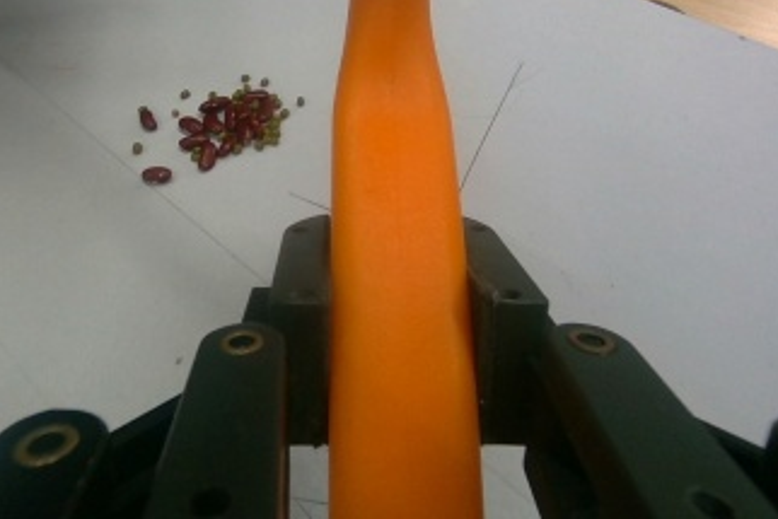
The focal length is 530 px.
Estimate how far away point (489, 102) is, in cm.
28.3
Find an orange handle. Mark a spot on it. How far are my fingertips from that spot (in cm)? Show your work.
Where the fingertips would meet: pixel (379, 259), depth ≈ 11.2 cm
Orange handle: pixel (404, 440), depth ≈ 7.4 cm
Forward = object depth - fingertip depth = 7.4 - 11.2 = -3.8 cm
Right of the fingertips ≈ 0.1 cm
Down from the fingertips ≈ 2.3 cm
Total distance = √(forward² + right² + down²) = √((-3.8)² + 0.1² + 2.3²) = 4.4 cm
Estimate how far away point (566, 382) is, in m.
0.065
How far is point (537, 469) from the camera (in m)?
0.074
